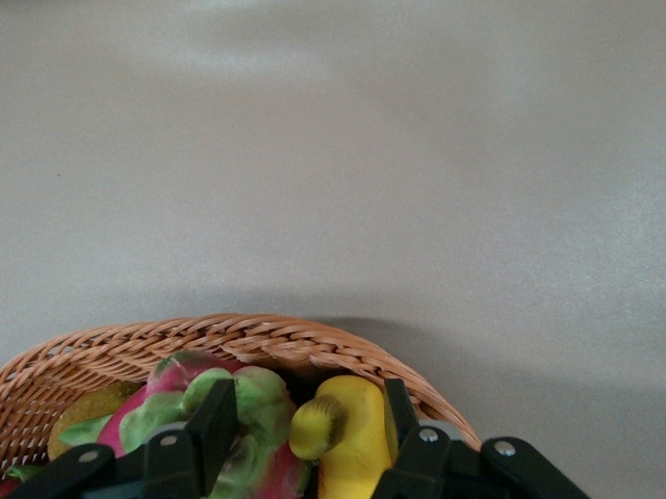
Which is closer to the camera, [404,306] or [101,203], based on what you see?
[404,306]

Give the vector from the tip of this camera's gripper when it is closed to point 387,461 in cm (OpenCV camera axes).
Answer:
(3.2, 2.8, 0.3)

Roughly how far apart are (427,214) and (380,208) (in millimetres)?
30

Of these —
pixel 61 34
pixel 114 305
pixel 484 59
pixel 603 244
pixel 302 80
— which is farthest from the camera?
pixel 61 34

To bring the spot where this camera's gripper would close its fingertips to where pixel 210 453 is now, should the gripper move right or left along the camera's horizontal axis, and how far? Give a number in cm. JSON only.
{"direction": "left", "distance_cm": 2.8}

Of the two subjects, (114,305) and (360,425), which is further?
(114,305)

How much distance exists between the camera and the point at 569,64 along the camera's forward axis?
24.0cm

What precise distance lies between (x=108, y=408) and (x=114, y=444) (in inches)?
3.30

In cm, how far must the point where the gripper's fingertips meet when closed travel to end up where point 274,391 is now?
1.6

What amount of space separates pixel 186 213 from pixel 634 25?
0.309 meters

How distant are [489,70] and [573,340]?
6.72 inches

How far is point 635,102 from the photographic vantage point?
229 millimetres

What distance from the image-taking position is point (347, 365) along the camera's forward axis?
0.188 metres

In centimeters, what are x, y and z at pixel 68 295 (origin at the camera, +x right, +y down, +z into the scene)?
(-21.2, 3.5, 31.6)

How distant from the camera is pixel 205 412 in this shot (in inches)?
5.14

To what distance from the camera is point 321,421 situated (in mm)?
160

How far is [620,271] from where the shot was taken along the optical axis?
0.222 m

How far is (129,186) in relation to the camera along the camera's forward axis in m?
0.312

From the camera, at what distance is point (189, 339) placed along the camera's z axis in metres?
0.215

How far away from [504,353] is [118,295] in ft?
0.899

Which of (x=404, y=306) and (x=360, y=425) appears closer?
(x=360, y=425)

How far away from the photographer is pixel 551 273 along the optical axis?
0.758ft

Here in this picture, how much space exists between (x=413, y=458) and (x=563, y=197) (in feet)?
0.634

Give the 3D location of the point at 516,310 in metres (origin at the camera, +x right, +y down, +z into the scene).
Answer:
(0.106, 0.035, 0.234)

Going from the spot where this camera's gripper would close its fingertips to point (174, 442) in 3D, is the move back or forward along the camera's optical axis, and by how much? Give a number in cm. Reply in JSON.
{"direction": "back", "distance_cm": 5.2}

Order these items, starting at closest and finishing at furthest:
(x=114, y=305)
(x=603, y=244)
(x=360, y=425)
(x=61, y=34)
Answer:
(x=360, y=425)
(x=603, y=244)
(x=114, y=305)
(x=61, y=34)

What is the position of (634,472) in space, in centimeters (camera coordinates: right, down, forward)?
(15.8, 11.7, 21.1)
